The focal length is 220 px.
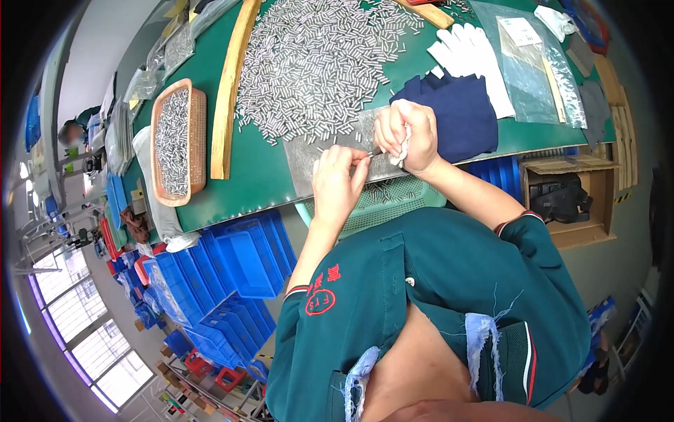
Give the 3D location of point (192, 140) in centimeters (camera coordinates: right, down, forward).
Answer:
(-31.0, -16.1, 36.1)

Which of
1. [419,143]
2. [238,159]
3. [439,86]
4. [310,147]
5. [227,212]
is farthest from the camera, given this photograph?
[227,212]

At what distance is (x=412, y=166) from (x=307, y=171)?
0.607 feet

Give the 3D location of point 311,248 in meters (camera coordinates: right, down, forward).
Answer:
(-0.042, 0.050, 0.333)

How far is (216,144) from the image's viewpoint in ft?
1.235

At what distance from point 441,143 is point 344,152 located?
138 millimetres

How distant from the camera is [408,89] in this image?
272mm

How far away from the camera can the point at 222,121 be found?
14.10 inches

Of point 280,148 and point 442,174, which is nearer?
point 442,174

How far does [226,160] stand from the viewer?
0.390 metres

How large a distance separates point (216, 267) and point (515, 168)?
141.6cm

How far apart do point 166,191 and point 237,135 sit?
0.951 ft

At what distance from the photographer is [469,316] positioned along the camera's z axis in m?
0.125

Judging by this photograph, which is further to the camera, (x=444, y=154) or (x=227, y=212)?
(x=227, y=212)

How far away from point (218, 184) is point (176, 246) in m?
0.282

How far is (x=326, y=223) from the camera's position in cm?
31.0

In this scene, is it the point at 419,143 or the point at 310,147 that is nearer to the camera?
the point at 419,143

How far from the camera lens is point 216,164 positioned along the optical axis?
0.387 m

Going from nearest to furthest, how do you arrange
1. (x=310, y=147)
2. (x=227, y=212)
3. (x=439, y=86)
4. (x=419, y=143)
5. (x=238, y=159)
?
(x=419, y=143) < (x=439, y=86) < (x=310, y=147) < (x=238, y=159) < (x=227, y=212)

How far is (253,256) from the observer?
1069mm

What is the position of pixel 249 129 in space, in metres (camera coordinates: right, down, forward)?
(-0.172, -0.169, 0.369)

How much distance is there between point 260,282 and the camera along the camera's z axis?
1.152 m

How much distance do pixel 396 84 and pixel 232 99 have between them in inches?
12.37
